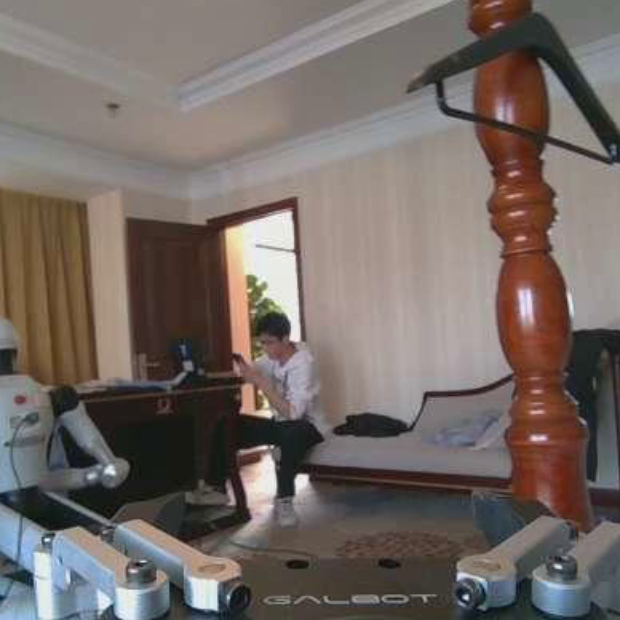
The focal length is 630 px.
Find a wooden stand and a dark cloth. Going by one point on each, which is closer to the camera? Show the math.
Wooden stand: at (547, 435), depth: about 68.0 cm
Dark cloth: at (363, 424), depth: about 413.9 cm
Comparison: 68.0 < 413.9
Closer: wooden stand
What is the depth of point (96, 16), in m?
2.994
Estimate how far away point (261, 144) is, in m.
4.616
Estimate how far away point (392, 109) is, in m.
4.080
